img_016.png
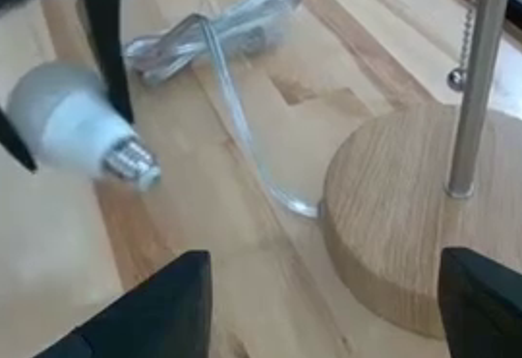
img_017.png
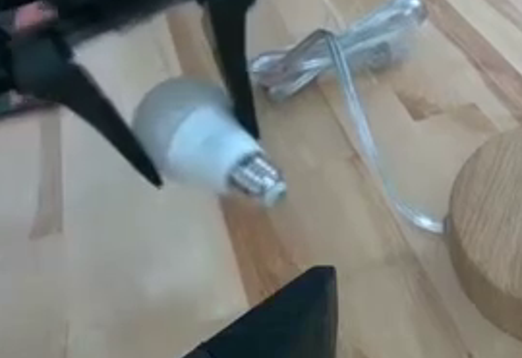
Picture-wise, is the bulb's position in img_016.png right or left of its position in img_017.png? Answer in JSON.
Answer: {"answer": "left"}
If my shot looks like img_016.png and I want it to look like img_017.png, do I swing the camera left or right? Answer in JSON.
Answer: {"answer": "left"}
